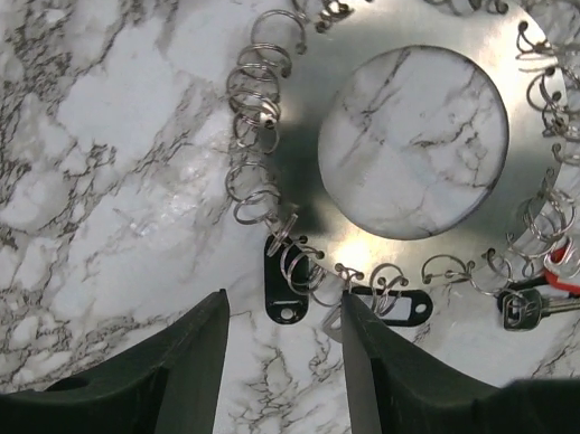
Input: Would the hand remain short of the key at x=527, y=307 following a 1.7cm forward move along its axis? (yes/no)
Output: yes
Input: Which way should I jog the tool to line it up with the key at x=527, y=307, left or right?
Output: right
